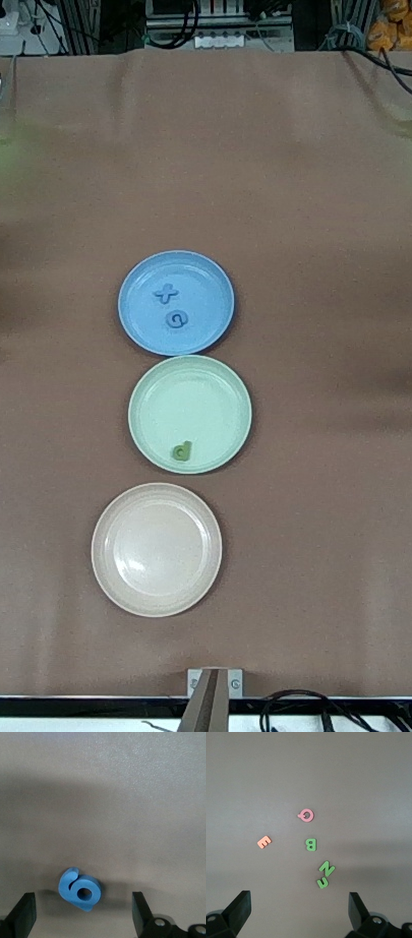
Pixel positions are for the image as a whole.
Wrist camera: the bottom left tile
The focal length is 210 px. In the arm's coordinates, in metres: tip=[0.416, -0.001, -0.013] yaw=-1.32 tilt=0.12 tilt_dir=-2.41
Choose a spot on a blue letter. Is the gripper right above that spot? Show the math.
Blue letter: at (81, 890)
Spot straight below the gripper: (83, 898)
Gap right in the picture ≈ -0.001 m
Gap up in the picture ≈ 0.012 m
Picture right, in the arm's axes = (cos(yaw), sin(yaw)) = (cos(-1.32), sin(-1.32)) = (0.248, -0.969)
Picture up, in the arm's axes = (-sin(yaw), cos(yaw)) = (0.969, 0.248)
Move = gap right × picture right + gap up × picture up = -0.001 × (0.248, -0.969) + 0.012 × (0.969, 0.248) = (0.011, 0.004) m
Goal = tip + move = (0.416, -0.001) + (0.011, 0.004) = (0.427, 0.003) m
Distance to move = √(0.011² + 0.004²) = 0.012 m
Lined up (within 0.02 m)? 0.012 < 0.02, so yes
